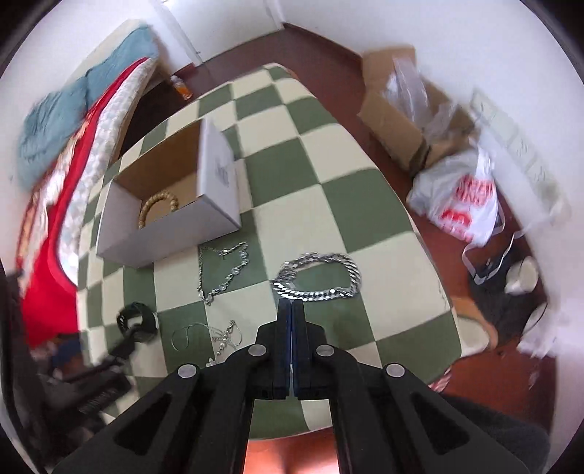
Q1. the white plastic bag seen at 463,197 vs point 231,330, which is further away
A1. The white plastic bag seen at 463,197, it's more distant.

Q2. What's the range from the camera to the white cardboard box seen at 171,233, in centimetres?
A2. It's 20.1 centimetres away.

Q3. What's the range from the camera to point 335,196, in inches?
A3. The depth is 8.3 inches.

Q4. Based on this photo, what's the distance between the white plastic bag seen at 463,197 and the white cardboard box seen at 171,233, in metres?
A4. roughly 0.583 metres

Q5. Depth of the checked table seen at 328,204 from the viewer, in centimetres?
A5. It's roughly 21.1 centimetres from the lens.

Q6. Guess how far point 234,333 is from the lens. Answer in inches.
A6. Point 234,333 sits about 7.7 inches away.

